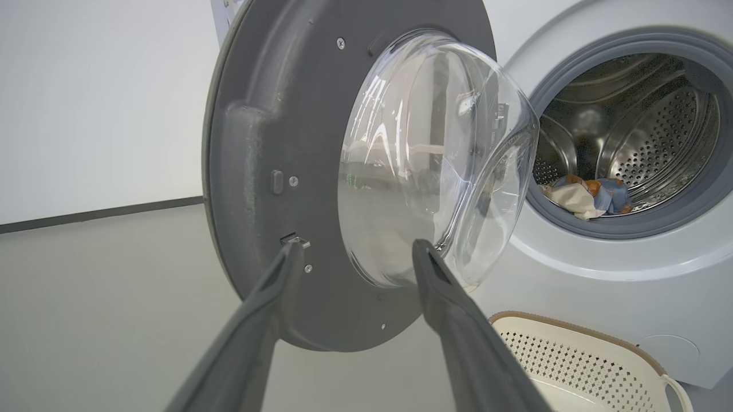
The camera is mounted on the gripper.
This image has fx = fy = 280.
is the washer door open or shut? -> the washer door is open.
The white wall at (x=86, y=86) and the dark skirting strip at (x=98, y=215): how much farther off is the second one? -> 176 millimeters
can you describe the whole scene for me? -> a gripper's two grey fingers reach in from the bottom, in front of a white front-loading washing machine with a grey-backed door and a clear glass bowl. some crumpled fabric sits inside the metal drum, and a cream basket with holes in it is on the floor below. there's a pale wall and floor off to the left.
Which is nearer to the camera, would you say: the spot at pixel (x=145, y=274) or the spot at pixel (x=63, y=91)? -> The spot at pixel (x=145, y=274)
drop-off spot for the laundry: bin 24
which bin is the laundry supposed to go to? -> it should go to bin 24.
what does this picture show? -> it shows a gripper in front of a front-loading washing machine with some cloth in the drum and a cream basket below it.
